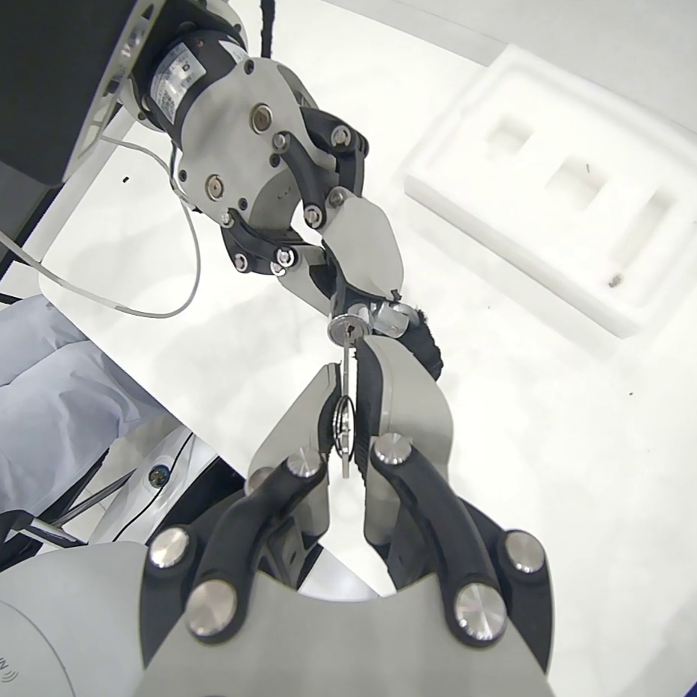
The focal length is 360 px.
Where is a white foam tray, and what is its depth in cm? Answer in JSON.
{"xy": [552, 171], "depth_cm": 37.6}
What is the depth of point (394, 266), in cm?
15.2
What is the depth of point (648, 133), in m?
0.349
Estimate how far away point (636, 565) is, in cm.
34.3
